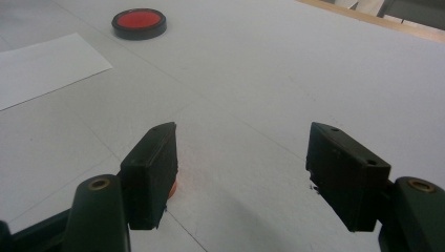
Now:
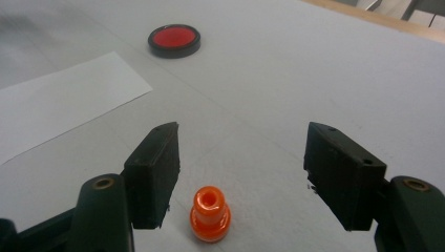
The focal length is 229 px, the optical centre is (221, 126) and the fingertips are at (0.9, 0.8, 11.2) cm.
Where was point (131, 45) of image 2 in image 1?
[95, 27]
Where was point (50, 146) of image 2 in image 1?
out of view
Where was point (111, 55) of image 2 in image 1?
[73, 36]
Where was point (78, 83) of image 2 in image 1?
[33, 61]
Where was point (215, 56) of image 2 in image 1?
[180, 38]
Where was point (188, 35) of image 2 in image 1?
[153, 17]
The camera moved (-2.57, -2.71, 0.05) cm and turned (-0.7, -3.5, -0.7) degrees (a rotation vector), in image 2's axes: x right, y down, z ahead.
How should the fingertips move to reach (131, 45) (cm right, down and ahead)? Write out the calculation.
Match in image 1: (95, 27)
Lens distortion: small
Corrected for the turn = (95, 27) rotated by (0.7, 3.5, 0.7) degrees = (113, 25)
Parallax in y = 25 - 45 = -20 px
Pixels from centre = 25 - 126 = -101 px
Depth = (focal length * move down - pixels from centre * move ahead) / parallax = (229 * (-2.71) - (-101) * 0.05) / (-20) = (-620.59 - (-5.05)) / (-20) = -615.54 / (-20) = 30.8 cm
Right of the camera = (x - centre x) * depth / focal length = (131 - 221) * 30.8 / 229 = -12.1 cm
Down from the camera = (y - centre y) * depth / focal length = (45 - 126) * 30.8 / 229 = -10.9 cm
From the fingertips = (right, down, depth) - fingertips = (-12.1, -10.9, 30.8) - (0.9, 0.8, 11.2) = (-13.0, -11.7, 19.6) cm
Between the fingers? no
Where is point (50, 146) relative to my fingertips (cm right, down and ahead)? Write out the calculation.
Match in image 1: out of view, so can't triangulate
Depth by eye ~ 19.7 cm
Right of the camera ~ -14.9 cm
Down from the camera ~ 1.7 cm
From the fingertips = (right, down, depth) - fingertips = (-14.9, 1.7, 19.7) - (0.9, 0.8, 11.2) = (-15.8, 0.9, 8.5) cm
Between the fingers? no
